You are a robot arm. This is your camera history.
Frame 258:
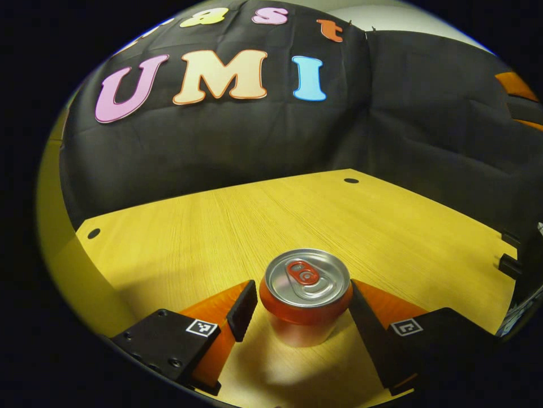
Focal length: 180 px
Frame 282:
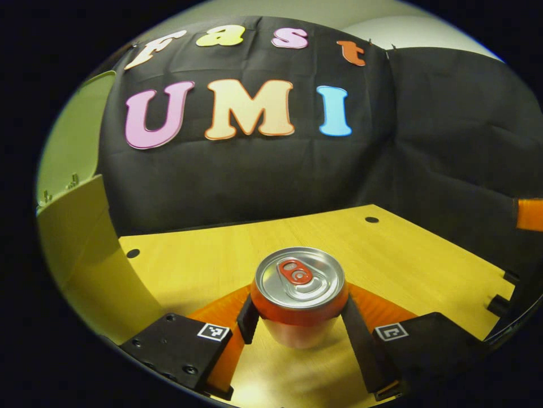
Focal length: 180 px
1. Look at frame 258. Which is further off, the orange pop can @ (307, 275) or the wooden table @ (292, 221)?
the wooden table
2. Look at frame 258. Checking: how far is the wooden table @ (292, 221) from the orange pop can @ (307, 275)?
0.250 m
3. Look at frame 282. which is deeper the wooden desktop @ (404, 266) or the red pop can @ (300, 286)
the wooden desktop
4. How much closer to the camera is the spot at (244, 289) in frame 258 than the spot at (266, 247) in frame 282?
0.341 m
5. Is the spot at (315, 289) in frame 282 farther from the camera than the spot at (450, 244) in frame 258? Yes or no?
no
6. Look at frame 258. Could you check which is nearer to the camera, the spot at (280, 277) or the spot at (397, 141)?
the spot at (280, 277)
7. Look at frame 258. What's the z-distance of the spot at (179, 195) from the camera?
0.593 m
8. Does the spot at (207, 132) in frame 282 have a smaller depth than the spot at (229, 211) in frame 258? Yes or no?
no
